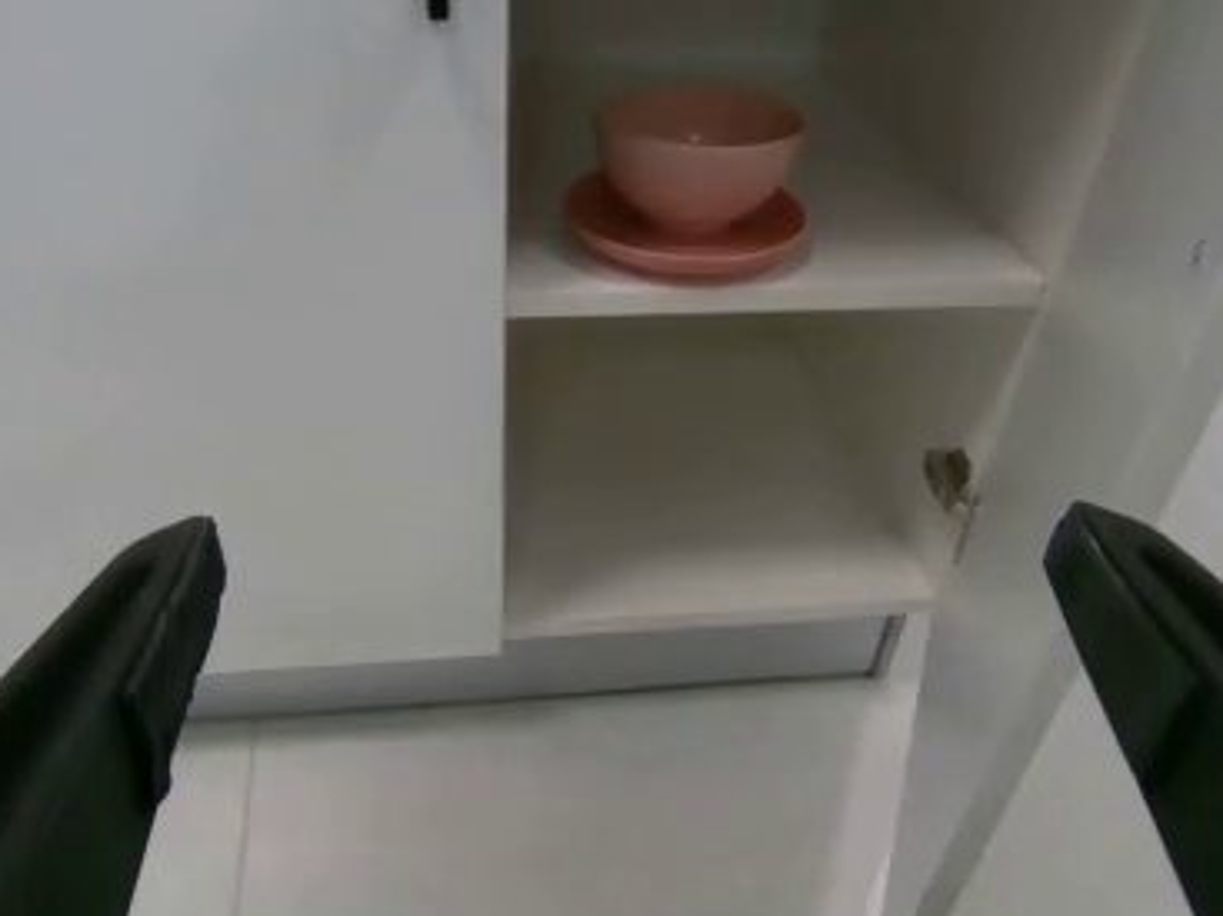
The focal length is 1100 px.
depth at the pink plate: 72.3 centimetres
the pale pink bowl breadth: 12.5 centimetres
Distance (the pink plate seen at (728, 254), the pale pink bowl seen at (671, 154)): 7.3 centimetres
